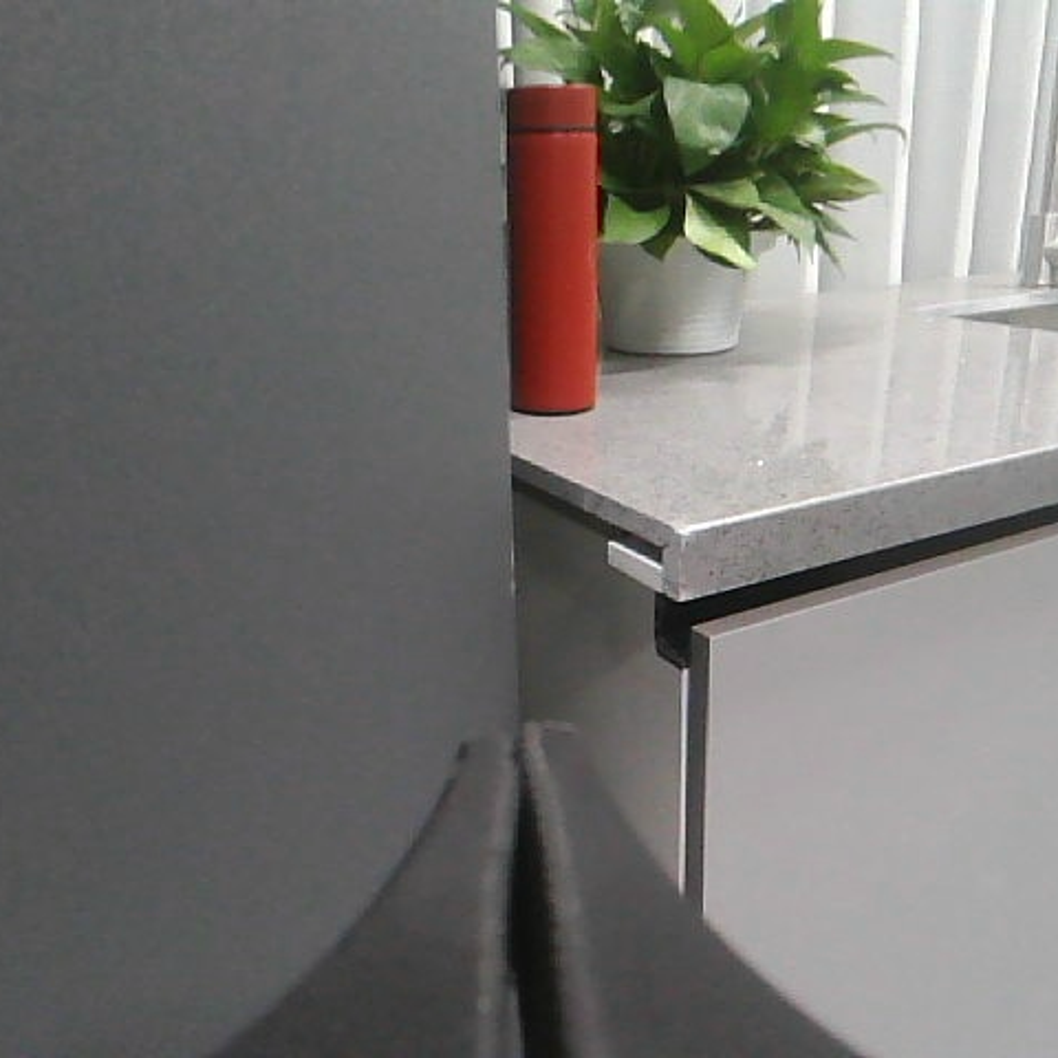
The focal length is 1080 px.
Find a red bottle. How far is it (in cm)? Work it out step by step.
Pixel: (554, 247)
Opposite edges: (554, 84), (554, 415)
Size in the image = 415 - 84 = 331 px
True size ~ 25.7 cm
Distance = focal length * true size / size in the image = 1080 * 25.7 / 331 = 83.9 cm
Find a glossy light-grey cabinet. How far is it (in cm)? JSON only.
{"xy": [933, 794], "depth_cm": 82.3}
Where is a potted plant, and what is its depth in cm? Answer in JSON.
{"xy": [713, 111], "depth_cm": 99.3}
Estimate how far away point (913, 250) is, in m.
1.711
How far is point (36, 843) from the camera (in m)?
0.421
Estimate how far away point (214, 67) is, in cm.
42.0
